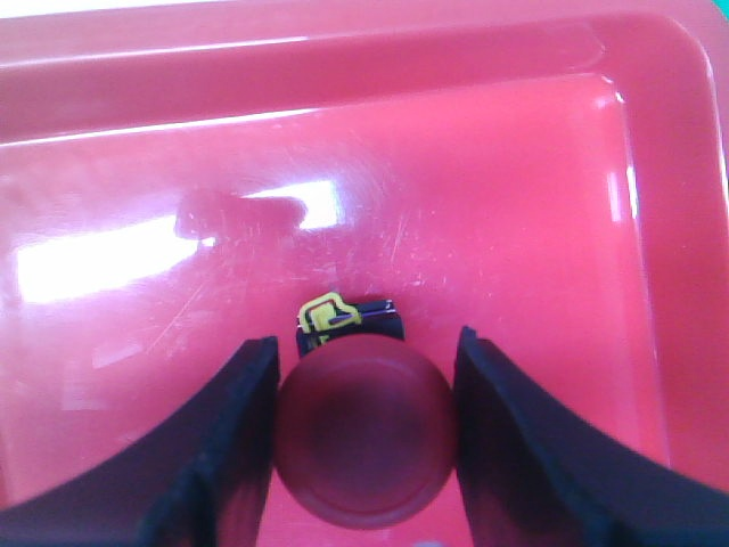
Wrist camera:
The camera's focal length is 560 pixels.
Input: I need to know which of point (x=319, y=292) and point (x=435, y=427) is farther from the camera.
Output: Point (x=319, y=292) is further away.
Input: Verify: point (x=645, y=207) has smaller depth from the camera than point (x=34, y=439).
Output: no
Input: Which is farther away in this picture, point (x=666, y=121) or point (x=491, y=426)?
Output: Point (x=666, y=121), I'd say.
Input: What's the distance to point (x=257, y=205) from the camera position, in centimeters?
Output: 17.8 cm, roughly.
